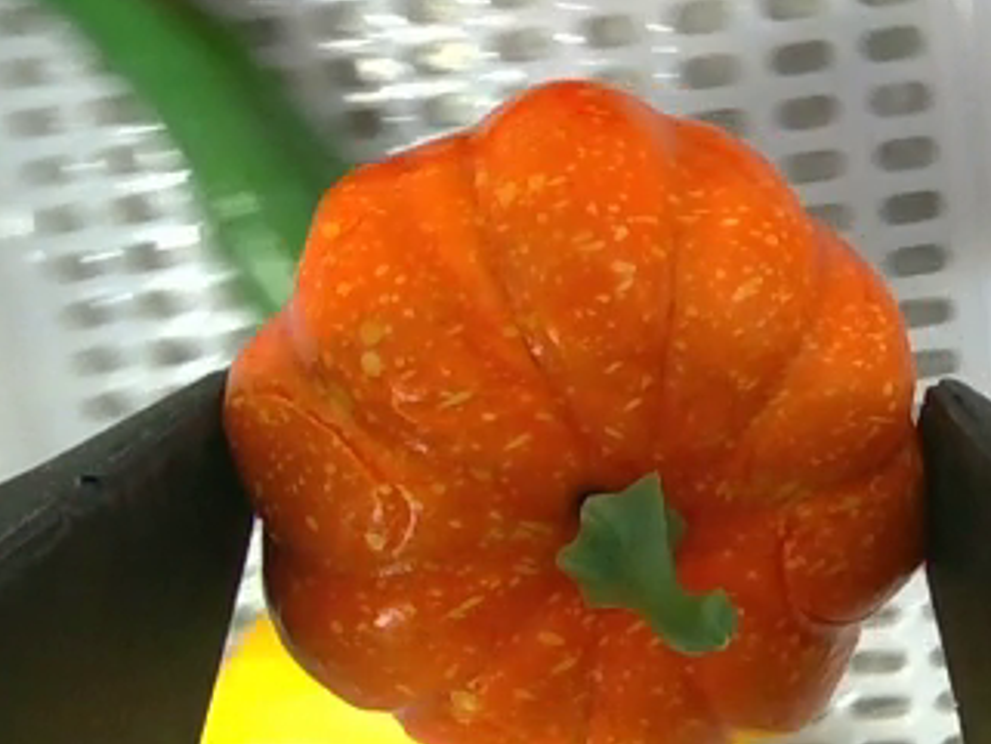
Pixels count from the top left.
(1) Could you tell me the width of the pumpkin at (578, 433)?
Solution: The true width of the pumpkin at (578, 433) is 6.9cm.
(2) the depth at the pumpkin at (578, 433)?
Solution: The range from the camera to the pumpkin at (578, 433) is 11.8cm.
